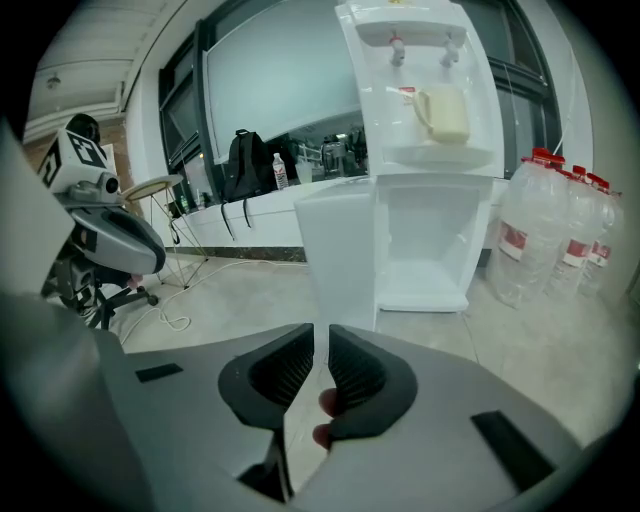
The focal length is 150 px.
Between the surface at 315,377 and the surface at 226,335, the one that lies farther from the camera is the surface at 226,335.
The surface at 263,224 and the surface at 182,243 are 135.4cm apart.
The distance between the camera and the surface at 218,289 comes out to 72.0cm.
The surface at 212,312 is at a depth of 56.5cm.
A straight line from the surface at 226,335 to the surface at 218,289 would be 35.9cm long.
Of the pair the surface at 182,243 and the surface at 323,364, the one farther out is the surface at 182,243.
